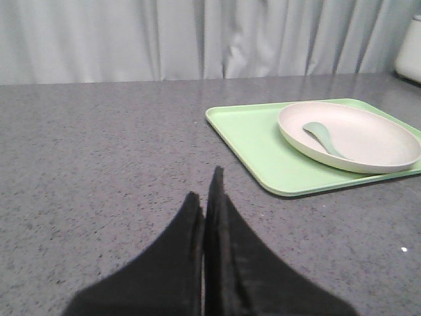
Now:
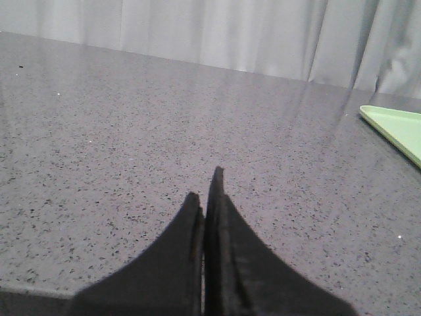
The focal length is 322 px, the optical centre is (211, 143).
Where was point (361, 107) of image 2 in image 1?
[207, 111]
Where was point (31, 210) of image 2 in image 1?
out of view
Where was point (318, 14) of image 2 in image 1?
[151, 14]
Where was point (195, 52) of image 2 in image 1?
[26, 72]
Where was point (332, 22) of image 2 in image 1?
[167, 20]
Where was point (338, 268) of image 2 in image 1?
out of view
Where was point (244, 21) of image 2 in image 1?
[74, 30]
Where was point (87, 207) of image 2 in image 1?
out of view
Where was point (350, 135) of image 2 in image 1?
[196, 151]
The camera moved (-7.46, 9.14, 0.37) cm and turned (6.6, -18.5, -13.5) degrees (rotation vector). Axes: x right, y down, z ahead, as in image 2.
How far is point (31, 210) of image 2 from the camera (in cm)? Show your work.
Match in image 1: out of view, so can't triangulate
Depth by eye ≈ 22.7 cm
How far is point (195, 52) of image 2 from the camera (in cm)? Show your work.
Match in image 1: (26, 72)
Lens distortion: small
Corrected for the turn = (26, 72) rotated by (-6.6, 18.5, 13.5) degrees = (162, 91)
Parallax in y = 91 − 52 = 39 px
Pixels from centre = 91 − 143 = -52 px
Depth = (focal length × move down − pixels from centre × move ahead) / parallax = (322 × 9.14 − (-52) × 0.37) / 39 = (2943.08 − (-19.24)) / 39 = 2962.32 / 39 = 76.0 cm
